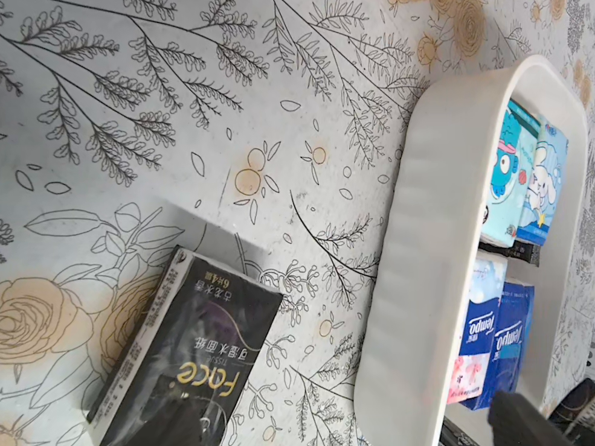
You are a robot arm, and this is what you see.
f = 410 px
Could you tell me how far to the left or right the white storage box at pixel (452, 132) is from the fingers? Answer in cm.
6.3 right
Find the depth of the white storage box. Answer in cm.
22.1
